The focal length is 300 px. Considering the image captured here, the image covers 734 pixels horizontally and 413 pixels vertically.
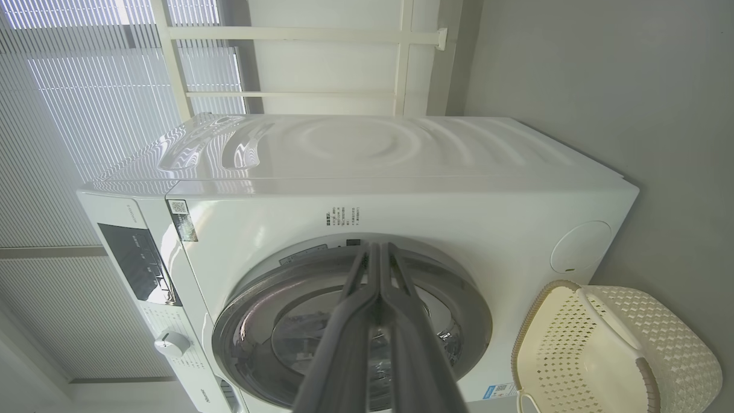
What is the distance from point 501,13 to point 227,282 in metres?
0.935

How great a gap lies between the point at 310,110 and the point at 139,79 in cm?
59.5

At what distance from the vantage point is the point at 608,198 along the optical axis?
16.56 inches

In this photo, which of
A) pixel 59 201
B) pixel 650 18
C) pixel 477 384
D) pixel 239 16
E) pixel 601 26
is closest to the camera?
pixel 650 18

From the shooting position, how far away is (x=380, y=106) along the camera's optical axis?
42.96 inches

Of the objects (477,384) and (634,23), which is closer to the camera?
(634,23)

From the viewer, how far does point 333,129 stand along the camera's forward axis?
59.0 centimetres

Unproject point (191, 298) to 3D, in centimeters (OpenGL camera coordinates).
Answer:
(-27.4, -14.2, -45.4)

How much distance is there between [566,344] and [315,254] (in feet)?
1.670

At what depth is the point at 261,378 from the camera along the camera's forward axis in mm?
525

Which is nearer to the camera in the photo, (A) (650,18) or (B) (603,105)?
(A) (650,18)

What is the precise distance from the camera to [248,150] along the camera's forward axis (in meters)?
0.487

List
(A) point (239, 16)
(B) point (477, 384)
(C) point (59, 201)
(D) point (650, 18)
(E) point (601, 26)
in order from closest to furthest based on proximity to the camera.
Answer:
(D) point (650, 18) → (E) point (601, 26) → (B) point (477, 384) → (A) point (239, 16) → (C) point (59, 201)

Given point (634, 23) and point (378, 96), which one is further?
point (378, 96)

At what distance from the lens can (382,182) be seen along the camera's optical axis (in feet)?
1.338

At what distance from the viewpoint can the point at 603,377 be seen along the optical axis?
528 mm

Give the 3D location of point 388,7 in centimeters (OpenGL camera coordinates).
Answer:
(6.8, 65.8, -95.0)

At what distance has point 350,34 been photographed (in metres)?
0.946

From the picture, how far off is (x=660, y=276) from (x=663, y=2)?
1.278 ft

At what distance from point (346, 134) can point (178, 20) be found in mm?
802

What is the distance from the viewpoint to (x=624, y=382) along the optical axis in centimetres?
48.6

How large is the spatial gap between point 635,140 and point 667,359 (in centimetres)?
31.4

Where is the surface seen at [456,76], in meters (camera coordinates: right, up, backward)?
(0.290, 0.425, -0.952)
